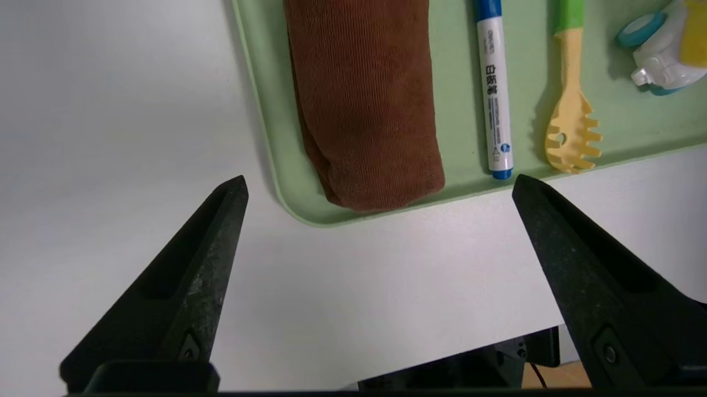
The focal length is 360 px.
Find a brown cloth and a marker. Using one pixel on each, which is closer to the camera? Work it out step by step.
Brown cloth: pixel (359, 42), depth ≈ 17.6 cm
Marker: pixel (489, 23), depth ≈ 22.5 cm
Comparison: 17.6 < 22.5
Closer to the camera: brown cloth
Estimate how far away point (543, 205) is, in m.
0.10
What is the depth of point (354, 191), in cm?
20.7
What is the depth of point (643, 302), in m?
0.07
